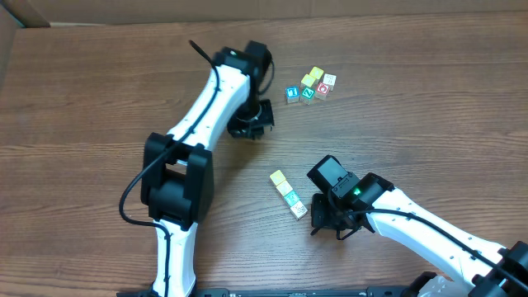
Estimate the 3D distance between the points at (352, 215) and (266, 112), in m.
0.313
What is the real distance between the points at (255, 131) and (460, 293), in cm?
47.2
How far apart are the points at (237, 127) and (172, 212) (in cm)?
29.6
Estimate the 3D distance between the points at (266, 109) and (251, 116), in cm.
5.7
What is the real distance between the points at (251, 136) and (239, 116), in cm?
7.0
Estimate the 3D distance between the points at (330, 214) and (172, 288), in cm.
31.6
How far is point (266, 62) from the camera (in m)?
0.750
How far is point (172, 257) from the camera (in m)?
0.607
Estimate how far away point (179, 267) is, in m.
0.621
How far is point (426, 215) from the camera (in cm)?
51.1
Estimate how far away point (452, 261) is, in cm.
45.2
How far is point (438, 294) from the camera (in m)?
0.608
